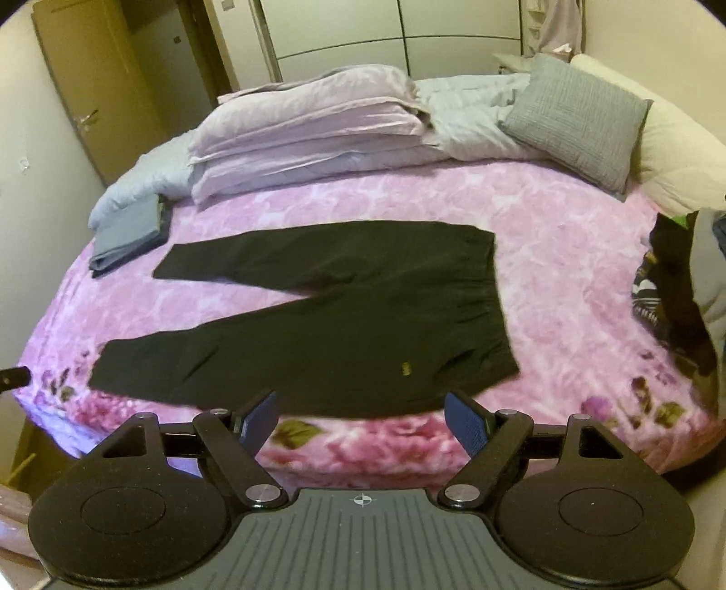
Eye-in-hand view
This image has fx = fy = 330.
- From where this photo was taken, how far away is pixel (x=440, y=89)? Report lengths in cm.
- ~106.8 cm
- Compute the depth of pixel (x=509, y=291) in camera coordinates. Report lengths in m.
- ~0.576 m
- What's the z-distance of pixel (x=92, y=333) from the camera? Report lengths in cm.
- ~69.2 cm
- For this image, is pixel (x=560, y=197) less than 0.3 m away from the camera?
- no
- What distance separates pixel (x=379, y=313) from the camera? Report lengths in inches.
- ~22.0 in
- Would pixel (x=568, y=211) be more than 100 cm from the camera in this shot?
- no
